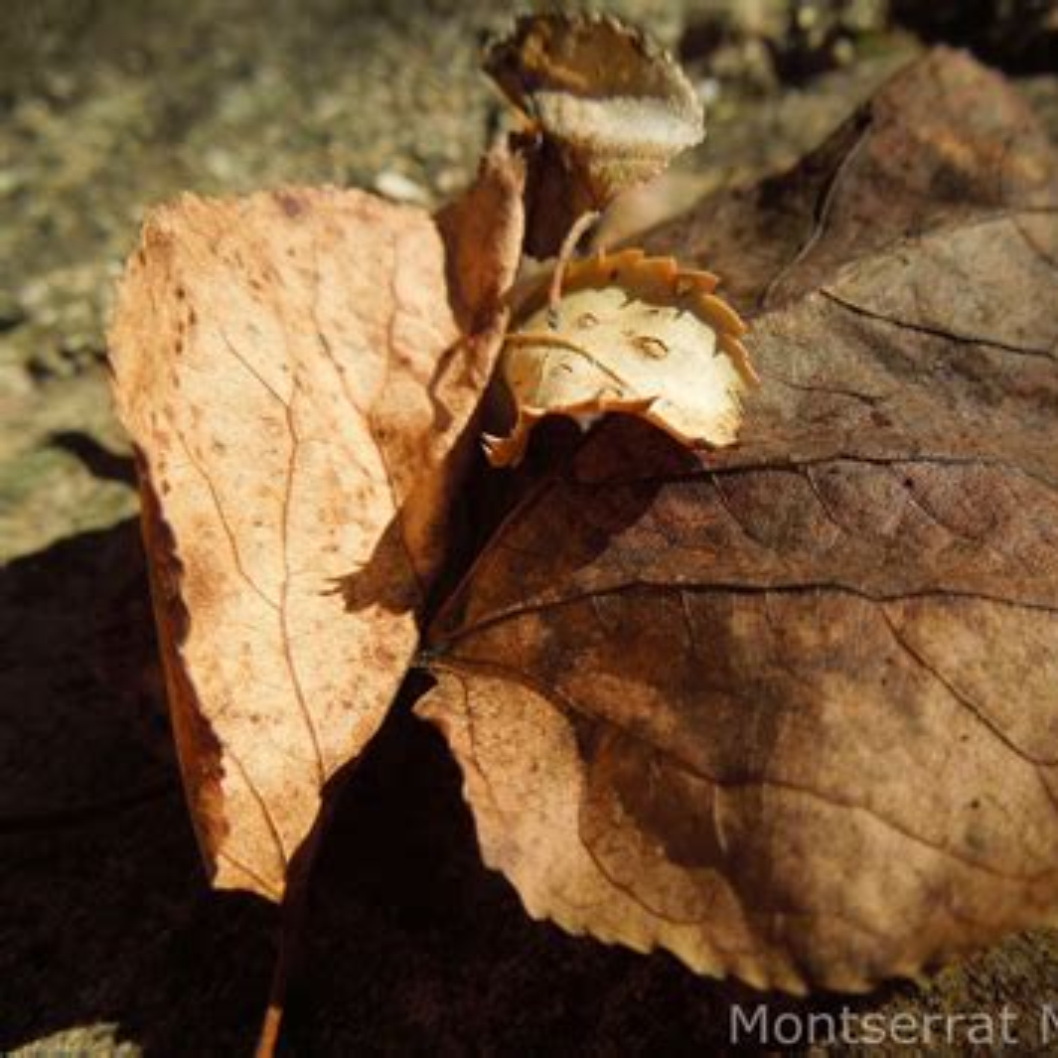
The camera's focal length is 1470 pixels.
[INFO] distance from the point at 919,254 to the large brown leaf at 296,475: 5.9 cm
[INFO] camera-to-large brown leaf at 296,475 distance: 12.3 cm
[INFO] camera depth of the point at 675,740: 11.0 cm
